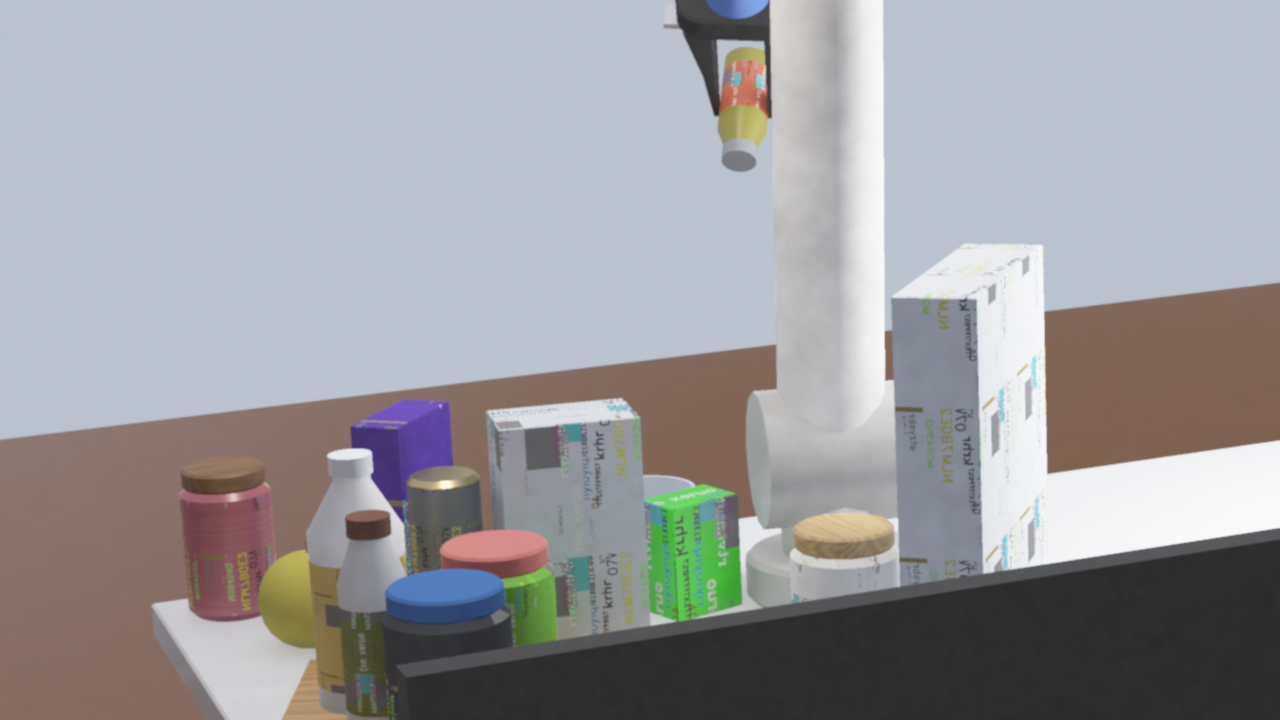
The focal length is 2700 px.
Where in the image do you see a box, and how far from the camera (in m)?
(971, 415), 1.687 m

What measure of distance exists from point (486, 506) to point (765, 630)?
410.6cm

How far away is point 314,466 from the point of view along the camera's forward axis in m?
5.822

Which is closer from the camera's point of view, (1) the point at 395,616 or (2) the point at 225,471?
(1) the point at 395,616

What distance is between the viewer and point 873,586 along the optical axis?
1.855m

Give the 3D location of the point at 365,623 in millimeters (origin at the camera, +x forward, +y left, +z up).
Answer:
(1776, 181, -174)

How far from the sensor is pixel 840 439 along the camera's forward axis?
6.547ft

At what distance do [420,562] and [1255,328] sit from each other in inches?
201.10

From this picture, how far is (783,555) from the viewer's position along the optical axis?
205.0 centimetres

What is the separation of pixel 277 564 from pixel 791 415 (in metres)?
0.395

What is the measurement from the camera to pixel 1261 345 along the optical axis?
6.547 m

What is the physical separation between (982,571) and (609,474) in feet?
1.052

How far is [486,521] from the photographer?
17.419 feet

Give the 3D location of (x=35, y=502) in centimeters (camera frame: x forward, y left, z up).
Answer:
(563.5, 126.4, -29.8)

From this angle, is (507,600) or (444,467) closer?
(507,600)

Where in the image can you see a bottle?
(366, 611)

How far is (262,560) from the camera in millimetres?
2071

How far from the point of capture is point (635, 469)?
1917 mm

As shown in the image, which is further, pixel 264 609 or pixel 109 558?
pixel 109 558
